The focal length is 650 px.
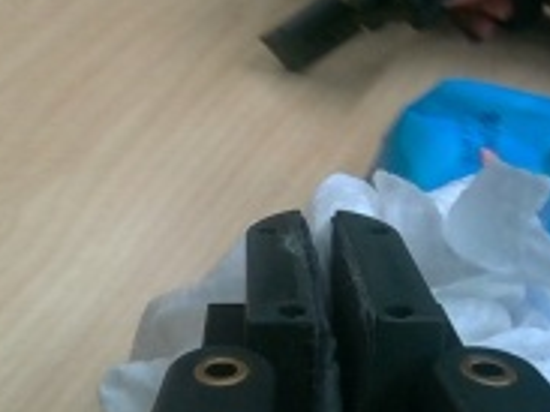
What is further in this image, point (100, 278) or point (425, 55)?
point (425, 55)

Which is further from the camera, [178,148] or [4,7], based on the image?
[4,7]

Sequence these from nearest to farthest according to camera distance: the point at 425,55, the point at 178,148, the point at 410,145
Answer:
the point at 410,145 < the point at 178,148 < the point at 425,55

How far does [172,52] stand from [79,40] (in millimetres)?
43

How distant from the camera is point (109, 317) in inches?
8.53

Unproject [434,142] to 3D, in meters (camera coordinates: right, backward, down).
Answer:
(0.047, -0.197, -0.019)

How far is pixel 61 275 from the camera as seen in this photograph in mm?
224

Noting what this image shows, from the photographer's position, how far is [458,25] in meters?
0.350

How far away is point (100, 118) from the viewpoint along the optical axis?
27.5cm

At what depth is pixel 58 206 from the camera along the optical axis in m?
0.243

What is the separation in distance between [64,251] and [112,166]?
44mm

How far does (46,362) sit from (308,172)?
126 mm

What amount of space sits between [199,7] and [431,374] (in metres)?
0.291

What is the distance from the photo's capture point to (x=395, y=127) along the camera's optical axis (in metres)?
0.214

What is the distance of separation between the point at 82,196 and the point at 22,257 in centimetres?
3.4

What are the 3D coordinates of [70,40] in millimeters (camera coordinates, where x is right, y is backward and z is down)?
(-94, -303, -76)

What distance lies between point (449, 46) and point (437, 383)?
29.6 centimetres

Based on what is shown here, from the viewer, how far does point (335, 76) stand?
31.2 cm

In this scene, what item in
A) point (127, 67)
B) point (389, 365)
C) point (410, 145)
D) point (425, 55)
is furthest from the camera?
point (425, 55)

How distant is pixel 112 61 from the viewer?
298mm

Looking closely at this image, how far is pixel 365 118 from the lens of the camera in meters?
0.297

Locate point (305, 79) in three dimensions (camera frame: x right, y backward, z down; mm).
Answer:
(14, -308, -58)

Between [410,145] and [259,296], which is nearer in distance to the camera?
[259,296]
